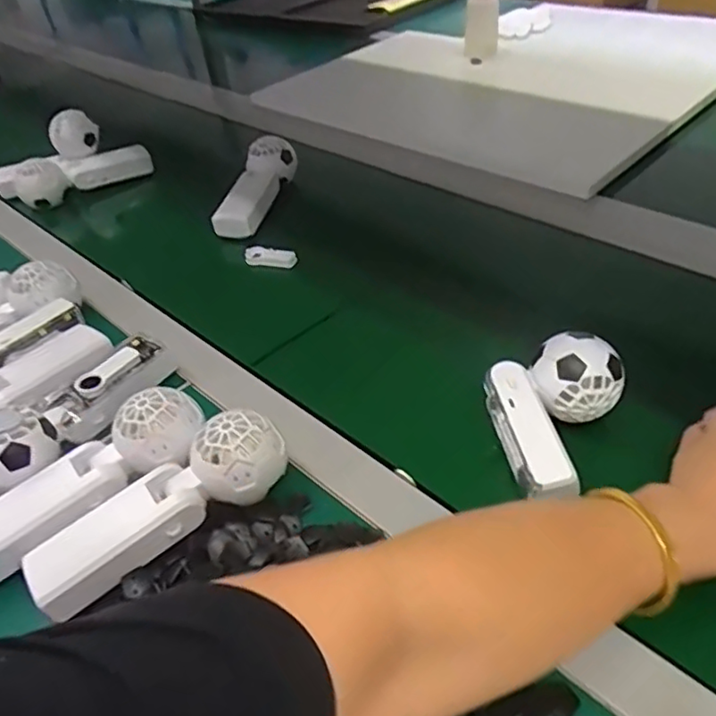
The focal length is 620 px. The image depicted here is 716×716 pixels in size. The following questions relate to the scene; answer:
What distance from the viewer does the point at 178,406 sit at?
1.433ft

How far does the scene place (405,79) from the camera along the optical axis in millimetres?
1135

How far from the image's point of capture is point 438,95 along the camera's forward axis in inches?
44.77

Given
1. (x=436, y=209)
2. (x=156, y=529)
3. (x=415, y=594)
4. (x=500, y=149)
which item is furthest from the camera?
(x=500, y=149)

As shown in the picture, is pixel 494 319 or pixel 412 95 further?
pixel 412 95

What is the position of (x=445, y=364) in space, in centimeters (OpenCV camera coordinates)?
(14.3, 1.1, 101.7)

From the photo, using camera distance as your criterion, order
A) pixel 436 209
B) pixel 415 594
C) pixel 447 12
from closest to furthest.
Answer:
pixel 415 594
pixel 436 209
pixel 447 12

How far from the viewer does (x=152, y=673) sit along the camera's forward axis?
17.6 cm

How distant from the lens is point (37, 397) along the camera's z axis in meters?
0.495

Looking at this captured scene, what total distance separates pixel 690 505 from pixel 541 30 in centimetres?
112.7

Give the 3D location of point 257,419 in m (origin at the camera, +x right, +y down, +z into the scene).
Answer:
(-0.068, 0.041, 0.418)

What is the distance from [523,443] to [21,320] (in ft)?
1.428

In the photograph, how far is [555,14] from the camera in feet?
4.090

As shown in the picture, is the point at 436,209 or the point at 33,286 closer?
the point at 33,286

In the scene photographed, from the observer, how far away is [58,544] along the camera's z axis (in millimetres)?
384

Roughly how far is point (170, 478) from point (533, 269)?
0.700m

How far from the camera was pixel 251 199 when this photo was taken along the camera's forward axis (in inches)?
30.64

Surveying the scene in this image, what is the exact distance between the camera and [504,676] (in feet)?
0.839

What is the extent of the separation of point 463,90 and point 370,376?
554 millimetres

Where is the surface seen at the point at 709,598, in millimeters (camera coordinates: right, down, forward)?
(207, 141, 365)

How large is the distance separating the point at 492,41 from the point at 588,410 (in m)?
0.855

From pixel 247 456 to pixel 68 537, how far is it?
0.121 metres
